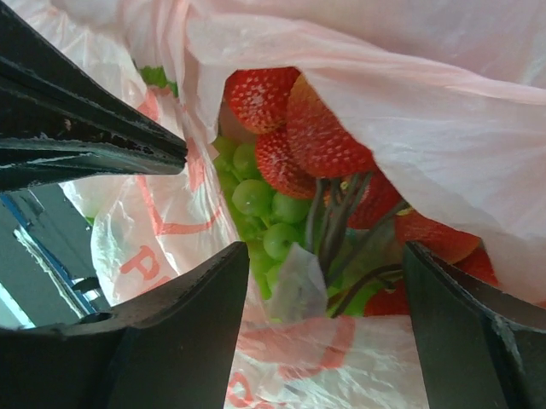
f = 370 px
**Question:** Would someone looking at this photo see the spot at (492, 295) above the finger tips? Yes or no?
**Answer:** no

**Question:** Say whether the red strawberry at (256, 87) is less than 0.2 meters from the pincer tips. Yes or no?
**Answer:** yes

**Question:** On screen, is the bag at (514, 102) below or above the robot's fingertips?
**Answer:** above

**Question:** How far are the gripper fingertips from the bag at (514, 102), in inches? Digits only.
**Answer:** 3

